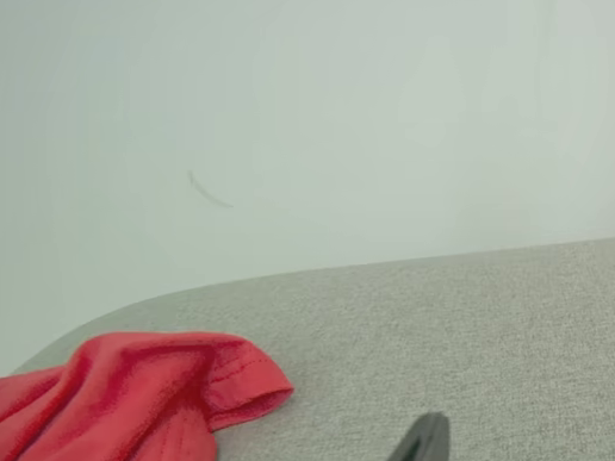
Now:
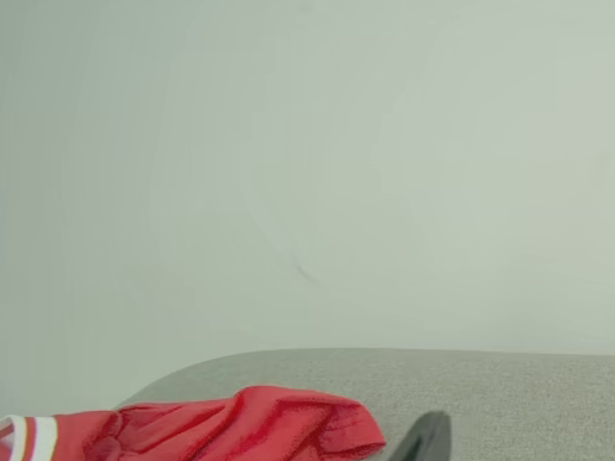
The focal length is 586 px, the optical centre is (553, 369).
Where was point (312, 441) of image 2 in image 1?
[191, 400]
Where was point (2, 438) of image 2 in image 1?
out of view
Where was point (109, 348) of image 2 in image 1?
[10, 320]
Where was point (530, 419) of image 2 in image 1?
[492, 330]
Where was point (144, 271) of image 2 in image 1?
[23, 222]
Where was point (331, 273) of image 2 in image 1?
[243, 190]
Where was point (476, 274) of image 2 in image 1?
[415, 167]
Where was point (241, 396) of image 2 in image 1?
[83, 352]
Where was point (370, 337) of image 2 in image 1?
[305, 263]
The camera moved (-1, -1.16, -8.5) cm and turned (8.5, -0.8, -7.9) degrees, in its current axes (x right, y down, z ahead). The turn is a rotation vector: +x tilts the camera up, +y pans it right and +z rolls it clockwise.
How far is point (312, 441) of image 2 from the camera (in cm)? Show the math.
In image 1: (191, 400)
Lens distortion: small
Without the rotation = (191, 400) rotated by (-8.5, 0.8, 7.9) degrees = (191, 437)
Disparity in x = 191 - 312 = -121 px
Pixels from centre = 191 - 553 = -362 px
Depth = (focal length · move right - pixels from centre · move ahead) / disparity = (586 · (-1) - (-362) · (-8.5)) / (-121) = (-586 - 3077) / (-121) = -3663 / (-121) = 30.3 cm
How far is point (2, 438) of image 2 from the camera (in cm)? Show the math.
In image 1: out of view, so can't triangulate
Depth ≈ 25.5 cm
